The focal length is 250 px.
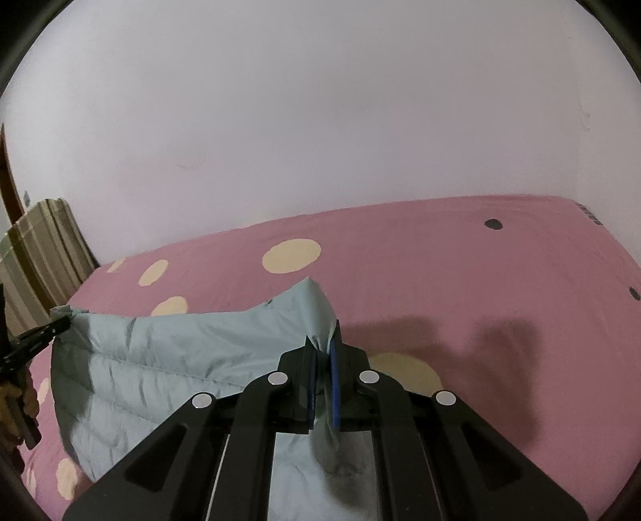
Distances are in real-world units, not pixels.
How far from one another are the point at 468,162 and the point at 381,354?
46.9 centimetres

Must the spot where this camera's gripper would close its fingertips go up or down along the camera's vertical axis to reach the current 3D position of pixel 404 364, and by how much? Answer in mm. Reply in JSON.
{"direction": "down", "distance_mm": 64}

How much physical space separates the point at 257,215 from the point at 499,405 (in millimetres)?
613

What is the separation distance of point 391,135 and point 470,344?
42.9 cm

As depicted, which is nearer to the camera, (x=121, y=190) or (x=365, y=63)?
(x=365, y=63)

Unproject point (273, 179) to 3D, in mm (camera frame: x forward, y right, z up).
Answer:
(543, -112, 212)

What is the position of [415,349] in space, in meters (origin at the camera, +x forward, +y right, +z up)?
(0.249, 0.104, -0.088)

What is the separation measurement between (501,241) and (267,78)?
0.574 metres

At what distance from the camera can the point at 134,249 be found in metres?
0.736

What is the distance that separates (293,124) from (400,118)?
23.2 centimetres

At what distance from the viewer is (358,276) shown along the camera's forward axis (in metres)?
0.364

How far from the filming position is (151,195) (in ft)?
1.955

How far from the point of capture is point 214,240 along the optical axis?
58.6 centimetres

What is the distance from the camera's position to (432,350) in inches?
9.55

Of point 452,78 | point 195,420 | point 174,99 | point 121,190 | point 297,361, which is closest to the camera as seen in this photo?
point 195,420

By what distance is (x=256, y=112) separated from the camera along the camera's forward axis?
45.6 cm

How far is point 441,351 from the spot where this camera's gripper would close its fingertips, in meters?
0.179

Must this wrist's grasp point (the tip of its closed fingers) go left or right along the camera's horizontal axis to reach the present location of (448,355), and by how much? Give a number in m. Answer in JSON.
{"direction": "right", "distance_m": 0.138}

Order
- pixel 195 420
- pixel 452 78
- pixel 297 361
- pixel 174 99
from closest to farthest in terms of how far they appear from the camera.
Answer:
pixel 195 420 < pixel 297 361 < pixel 452 78 < pixel 174 99

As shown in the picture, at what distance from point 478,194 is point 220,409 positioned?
0.623 metres

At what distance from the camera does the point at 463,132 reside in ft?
1.356

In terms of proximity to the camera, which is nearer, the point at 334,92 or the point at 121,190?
the point at 334,92

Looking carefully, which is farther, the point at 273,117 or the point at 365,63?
the point at 273,117

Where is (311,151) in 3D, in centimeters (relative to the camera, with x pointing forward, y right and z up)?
(49.6, -2.3, 26.0)

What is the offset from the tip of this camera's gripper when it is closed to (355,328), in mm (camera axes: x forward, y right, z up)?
(163, 40, -35)

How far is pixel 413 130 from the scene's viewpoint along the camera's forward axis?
0.437m

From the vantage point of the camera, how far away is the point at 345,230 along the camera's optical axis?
0.466 metres
